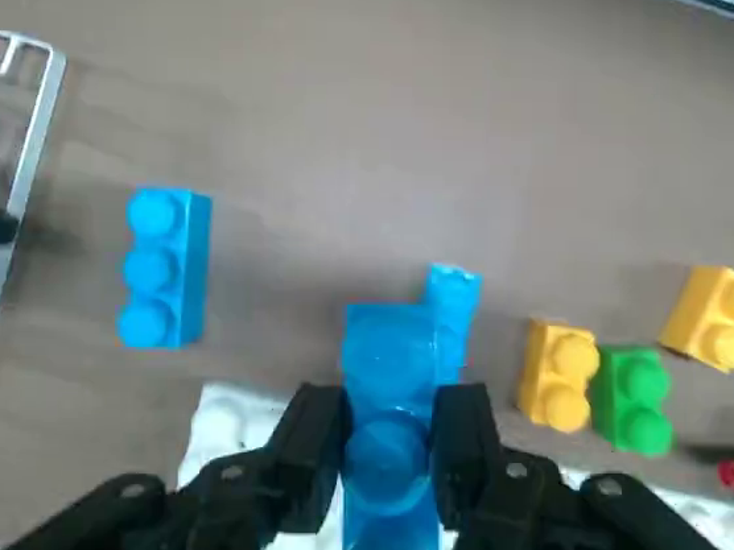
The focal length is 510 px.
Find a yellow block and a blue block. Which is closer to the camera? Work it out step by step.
Yellow block: at (721, 304), depth ≈ 32.7 cm
Blue block: at (164, 271), depth ≈ 28.7 cm
Compare the depths: 28.7 < 32.7
Answer: blue block
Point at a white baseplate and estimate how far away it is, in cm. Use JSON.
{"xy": [234, 420], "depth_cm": 30.4}
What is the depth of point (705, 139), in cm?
37.1
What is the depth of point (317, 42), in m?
0.35
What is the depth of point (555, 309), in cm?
35.9
